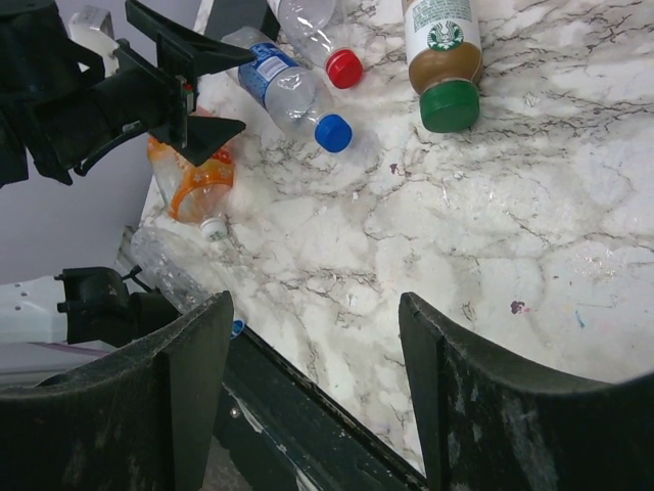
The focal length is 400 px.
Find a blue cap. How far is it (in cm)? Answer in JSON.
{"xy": [332, 135], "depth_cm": 34.6}
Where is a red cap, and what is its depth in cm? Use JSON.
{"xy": [343, 67], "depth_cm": 36.0}
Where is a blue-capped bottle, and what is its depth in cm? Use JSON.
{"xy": [298, 101], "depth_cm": 37.4}
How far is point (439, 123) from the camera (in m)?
0.284
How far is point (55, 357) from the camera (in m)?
0.746
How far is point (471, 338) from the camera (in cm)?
9.6
